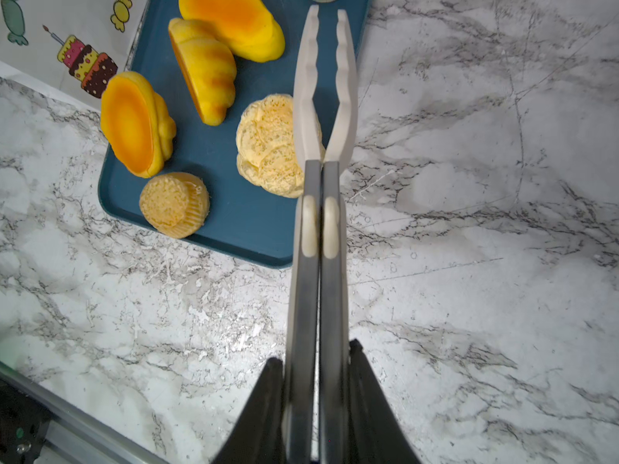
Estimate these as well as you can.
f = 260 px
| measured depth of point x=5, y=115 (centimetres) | 38 |
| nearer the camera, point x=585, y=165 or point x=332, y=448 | point x=332, y=448 |
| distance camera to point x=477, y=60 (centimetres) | 24 |
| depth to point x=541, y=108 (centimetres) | 23 |
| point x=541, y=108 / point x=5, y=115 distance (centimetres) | 68 |
